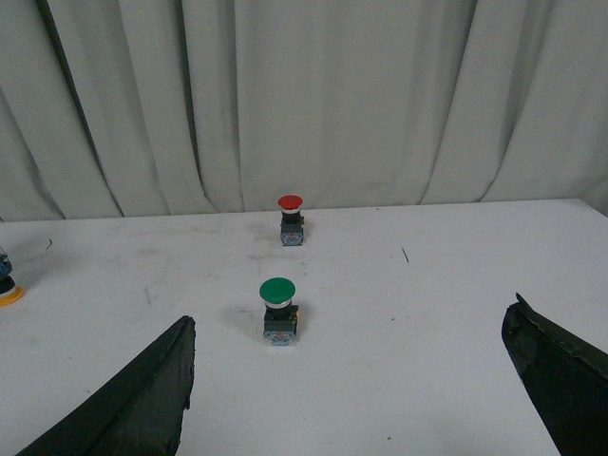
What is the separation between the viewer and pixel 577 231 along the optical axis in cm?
63.0

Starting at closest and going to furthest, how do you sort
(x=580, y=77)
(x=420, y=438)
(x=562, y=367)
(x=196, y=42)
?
1. (x=562, y=367)
2. (x=420, y=438)
3. (x=196, y=42)
4. (x=580, y=77)

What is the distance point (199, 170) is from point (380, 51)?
346 millimetres

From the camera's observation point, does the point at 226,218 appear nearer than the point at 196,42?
No

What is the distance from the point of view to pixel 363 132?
620mm

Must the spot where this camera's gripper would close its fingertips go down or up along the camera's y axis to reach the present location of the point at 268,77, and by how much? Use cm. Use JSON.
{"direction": "up", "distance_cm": 25.1}

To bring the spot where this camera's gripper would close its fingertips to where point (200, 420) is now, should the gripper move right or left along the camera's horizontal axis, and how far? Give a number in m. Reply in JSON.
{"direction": "left", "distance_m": 0.107}

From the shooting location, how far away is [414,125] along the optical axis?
62.6 cm

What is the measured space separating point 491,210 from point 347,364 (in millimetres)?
456

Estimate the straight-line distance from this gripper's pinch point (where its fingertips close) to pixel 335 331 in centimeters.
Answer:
36.6

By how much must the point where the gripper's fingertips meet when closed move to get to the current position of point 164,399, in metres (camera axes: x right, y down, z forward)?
(-0.038, 0.014, -0.019)

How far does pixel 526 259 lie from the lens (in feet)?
1.852

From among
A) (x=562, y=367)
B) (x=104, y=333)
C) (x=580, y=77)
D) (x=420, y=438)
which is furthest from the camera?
(x=580, y=77)

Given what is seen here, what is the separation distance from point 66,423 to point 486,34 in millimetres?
643

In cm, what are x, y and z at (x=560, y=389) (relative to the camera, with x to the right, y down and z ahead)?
(5.5, 3.4, 8.1)

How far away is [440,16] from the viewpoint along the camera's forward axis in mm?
534

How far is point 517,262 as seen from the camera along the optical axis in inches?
22.06

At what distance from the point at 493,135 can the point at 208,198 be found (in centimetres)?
50.5

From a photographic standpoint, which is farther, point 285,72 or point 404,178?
point 404,178

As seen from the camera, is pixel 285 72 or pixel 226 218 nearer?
pixel 285 72

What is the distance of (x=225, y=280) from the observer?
1.778 ft

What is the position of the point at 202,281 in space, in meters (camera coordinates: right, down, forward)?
(-0.146, 0.070, 0.542)

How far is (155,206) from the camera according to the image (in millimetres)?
699

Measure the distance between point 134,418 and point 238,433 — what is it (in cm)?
31.6

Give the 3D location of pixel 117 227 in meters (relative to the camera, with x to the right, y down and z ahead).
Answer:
(-0.338, -0.009, 0.681)

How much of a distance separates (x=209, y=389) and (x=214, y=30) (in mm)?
464

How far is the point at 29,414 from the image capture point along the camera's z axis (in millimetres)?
370
